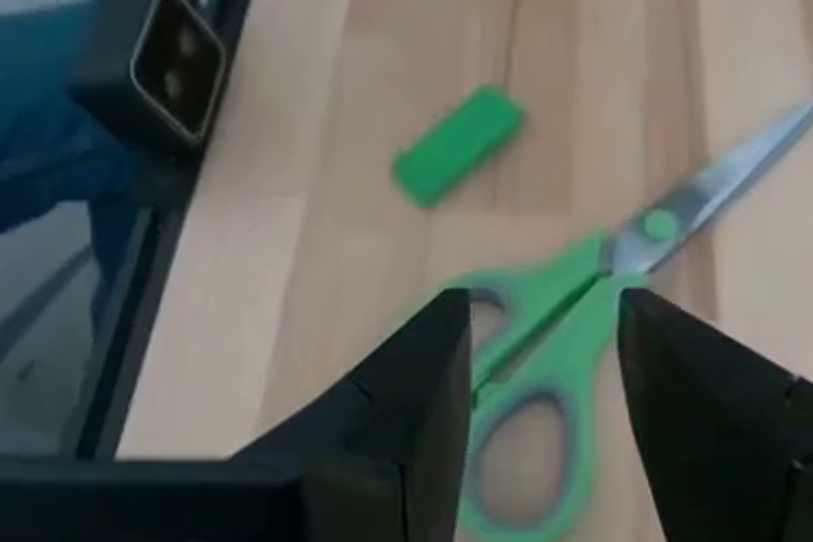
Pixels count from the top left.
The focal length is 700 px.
1. lateral delta fingertips to the green scissors
(in inches)
0.7 right
2. How far ahead of the fingertips, in the direction they point, is the green scissors, in inches? Number only.
3.8
